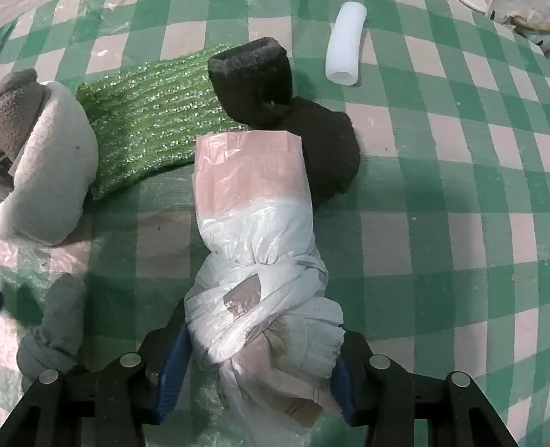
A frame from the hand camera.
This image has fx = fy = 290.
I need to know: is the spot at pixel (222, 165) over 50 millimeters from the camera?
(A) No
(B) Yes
(B) Yes

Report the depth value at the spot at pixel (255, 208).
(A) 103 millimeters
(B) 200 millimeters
(A) 103 millimeters

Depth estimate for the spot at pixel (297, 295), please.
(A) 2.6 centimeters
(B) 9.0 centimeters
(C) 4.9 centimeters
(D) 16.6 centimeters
(B) 9.0 centimeters

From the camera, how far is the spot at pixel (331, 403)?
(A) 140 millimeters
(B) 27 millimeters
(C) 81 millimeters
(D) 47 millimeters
(C) 81 millimeters

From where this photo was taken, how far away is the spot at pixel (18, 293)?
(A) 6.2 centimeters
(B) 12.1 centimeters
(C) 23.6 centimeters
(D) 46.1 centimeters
(B) 12.1 centimeters

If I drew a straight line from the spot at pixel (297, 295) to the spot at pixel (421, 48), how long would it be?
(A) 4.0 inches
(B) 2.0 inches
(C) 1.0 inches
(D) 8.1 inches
(D) 8.1 inches

